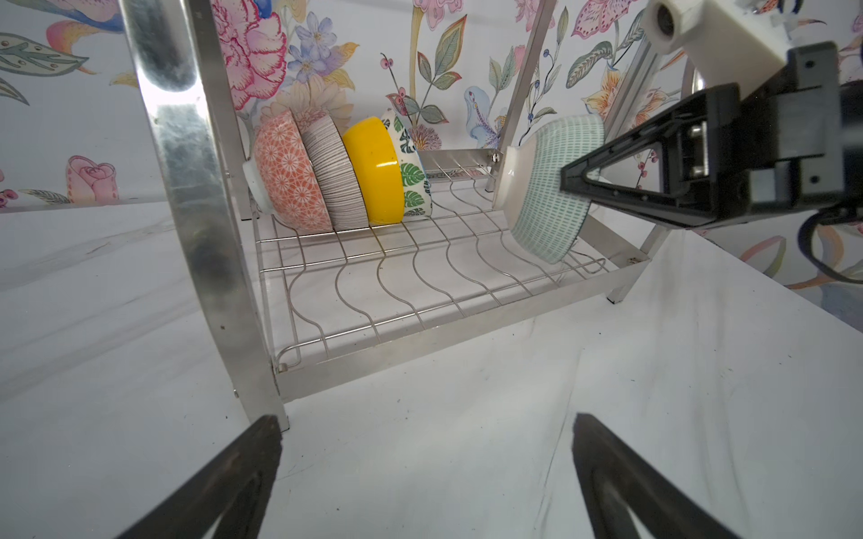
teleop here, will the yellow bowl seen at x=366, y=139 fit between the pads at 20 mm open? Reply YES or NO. NO
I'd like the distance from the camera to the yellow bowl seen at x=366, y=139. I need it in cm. 29.0 cm
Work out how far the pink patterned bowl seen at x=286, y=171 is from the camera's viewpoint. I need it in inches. 10.0 in
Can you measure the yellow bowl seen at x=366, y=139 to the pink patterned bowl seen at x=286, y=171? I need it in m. 0.080 m
